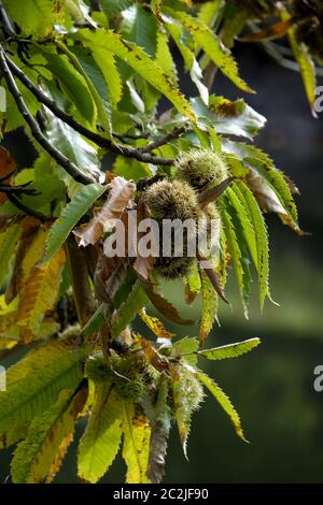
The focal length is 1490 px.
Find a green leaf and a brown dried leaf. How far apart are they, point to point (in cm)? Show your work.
Green leaf: at (260, 242), depth ≈ 148.8 cm
Brown dried leaf: at (39, 296), depth ≈ 166.7 cm
Offset in the image plane ≈ 24.3 cm
Depth offset = 166.7 - 148.8 = 17.9 cm
Distance = √(offset in the image plane² + depth offset²) = √(24.3² + 17.9²) = 30.2 cm
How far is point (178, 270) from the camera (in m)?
1.38
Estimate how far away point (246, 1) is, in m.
2.20
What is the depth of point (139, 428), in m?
1.57
